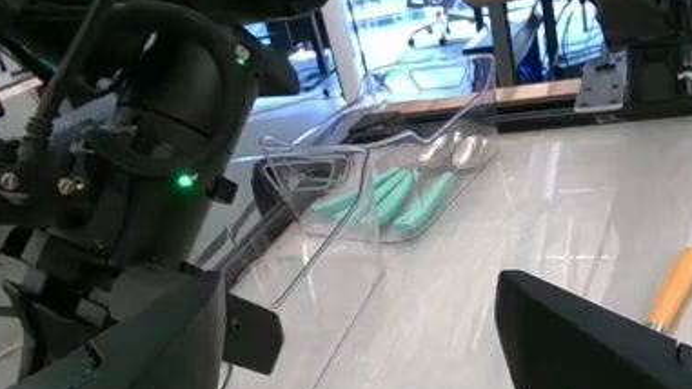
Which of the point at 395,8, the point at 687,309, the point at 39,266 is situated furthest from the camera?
the point at 395,8

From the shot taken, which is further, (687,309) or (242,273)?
(242,273)

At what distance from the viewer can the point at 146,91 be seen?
9.32 inches

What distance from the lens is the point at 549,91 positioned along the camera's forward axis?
2.567 ft

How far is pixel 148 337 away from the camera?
2.96 inches

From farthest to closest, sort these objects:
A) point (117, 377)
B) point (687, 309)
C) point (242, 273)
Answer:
1. point (242, 273)
2. point (687, 309)
3. point (117, 377)

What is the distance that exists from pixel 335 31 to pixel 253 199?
3080mm

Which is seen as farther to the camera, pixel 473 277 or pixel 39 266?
pixel 473 277

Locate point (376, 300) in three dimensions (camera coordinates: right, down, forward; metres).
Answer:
(0.024, 0.085, 0.475)

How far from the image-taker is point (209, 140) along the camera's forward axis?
0.805ft

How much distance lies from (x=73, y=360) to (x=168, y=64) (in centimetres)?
19.1

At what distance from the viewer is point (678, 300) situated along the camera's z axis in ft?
1.26

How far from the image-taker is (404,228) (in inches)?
22.11

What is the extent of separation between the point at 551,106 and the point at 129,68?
23.62 inches

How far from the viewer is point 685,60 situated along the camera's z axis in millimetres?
639

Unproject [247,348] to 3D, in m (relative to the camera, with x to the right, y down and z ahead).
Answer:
(-0.033, 0.052, 0.196)

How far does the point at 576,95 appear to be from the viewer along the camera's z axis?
0.75 metres

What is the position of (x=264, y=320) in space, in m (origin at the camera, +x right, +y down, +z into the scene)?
(-0.029, 0.044, 0.202)

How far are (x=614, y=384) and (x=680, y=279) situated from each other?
376 millimetres

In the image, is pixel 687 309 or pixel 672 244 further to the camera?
pixel 672 244

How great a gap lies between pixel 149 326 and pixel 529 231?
472 millimetres

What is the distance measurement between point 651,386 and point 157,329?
6.0 centimetres

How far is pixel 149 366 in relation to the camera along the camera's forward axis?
0.222 ft
